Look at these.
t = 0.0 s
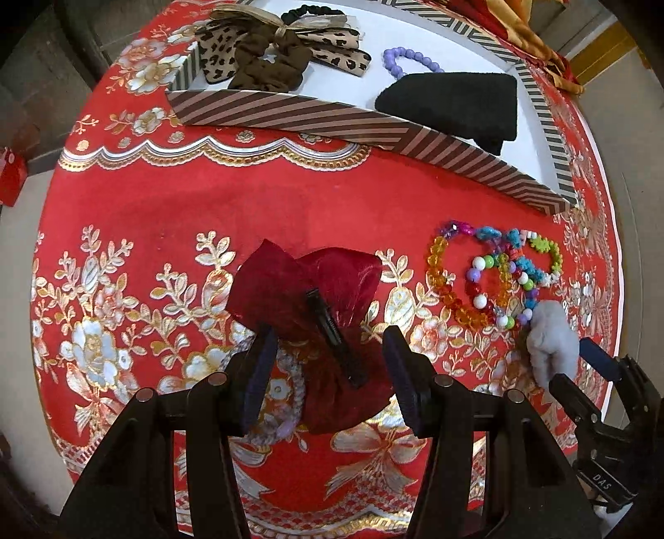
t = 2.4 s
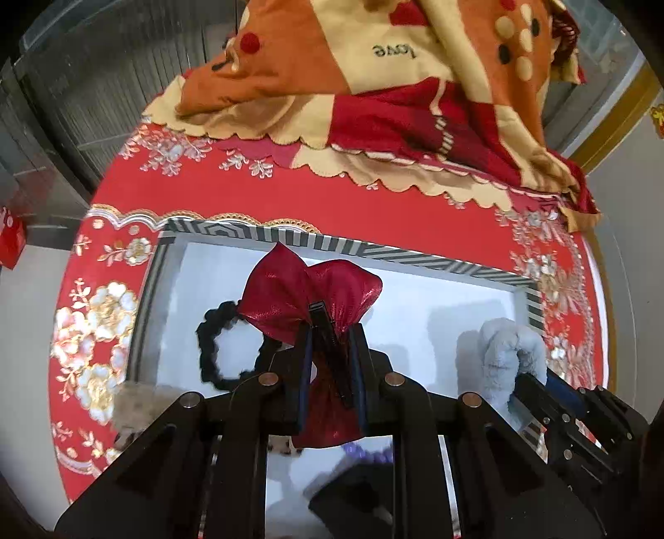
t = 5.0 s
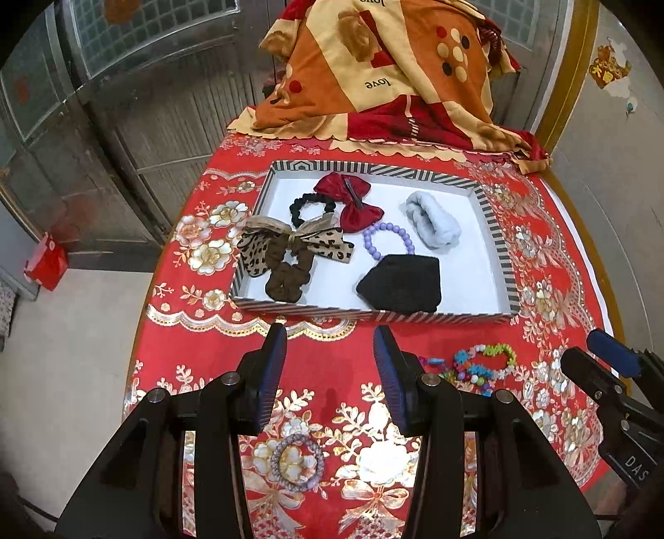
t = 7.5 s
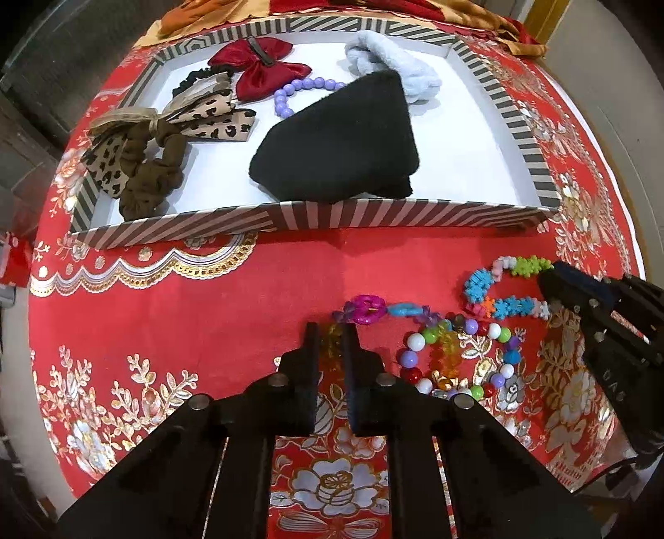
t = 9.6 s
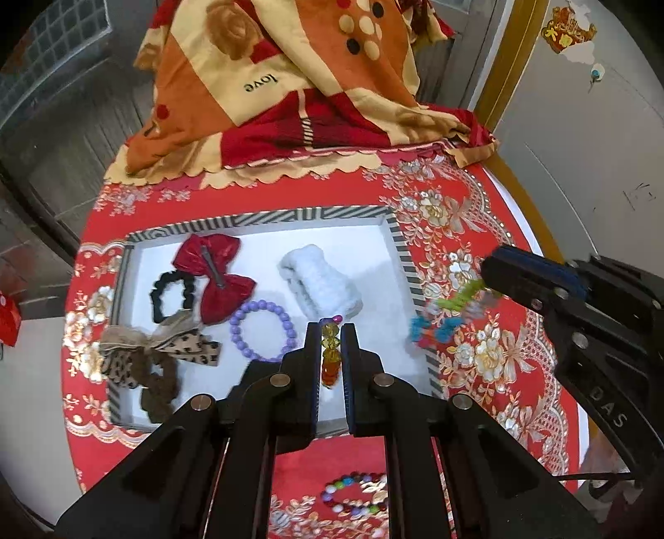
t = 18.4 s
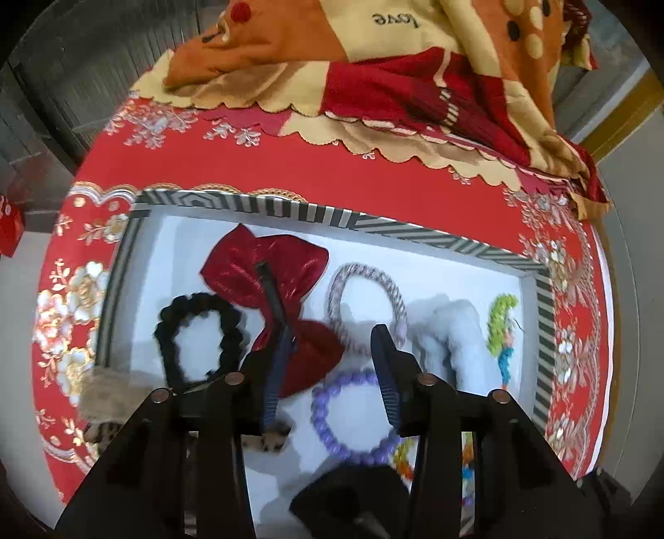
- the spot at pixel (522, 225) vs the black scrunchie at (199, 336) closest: the black scrunchie at (199, 336)
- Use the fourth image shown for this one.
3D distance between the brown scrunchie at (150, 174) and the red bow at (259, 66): 13 centimeters
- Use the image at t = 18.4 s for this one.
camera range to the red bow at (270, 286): 14 centimeters
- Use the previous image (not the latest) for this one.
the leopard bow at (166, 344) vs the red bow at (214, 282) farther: the red bow
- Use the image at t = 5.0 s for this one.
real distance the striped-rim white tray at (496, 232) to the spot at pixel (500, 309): 11 centimeters
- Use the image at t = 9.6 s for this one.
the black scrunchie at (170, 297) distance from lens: 25 centimeters
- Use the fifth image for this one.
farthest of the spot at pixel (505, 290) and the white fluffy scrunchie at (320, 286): the white fluffy scrunchie at (320, 286)
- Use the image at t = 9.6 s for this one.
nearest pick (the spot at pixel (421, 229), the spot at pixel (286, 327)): the spot at pixel (286, 327)
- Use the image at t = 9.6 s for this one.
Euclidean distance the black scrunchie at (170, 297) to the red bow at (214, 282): 6 centimeters
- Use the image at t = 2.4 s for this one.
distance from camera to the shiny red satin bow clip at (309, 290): 13 centimeters
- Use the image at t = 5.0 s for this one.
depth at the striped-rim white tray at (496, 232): 30 centimeters
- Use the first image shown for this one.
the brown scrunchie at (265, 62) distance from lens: 13 centimeters
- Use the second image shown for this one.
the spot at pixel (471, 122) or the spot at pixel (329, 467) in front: the spot at pixel (329, 467)
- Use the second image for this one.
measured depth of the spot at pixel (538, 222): 27 centimeters
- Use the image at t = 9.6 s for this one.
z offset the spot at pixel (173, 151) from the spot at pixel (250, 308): 8 centimeters
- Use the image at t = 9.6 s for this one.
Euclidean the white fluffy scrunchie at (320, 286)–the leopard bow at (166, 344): 16 centimeters
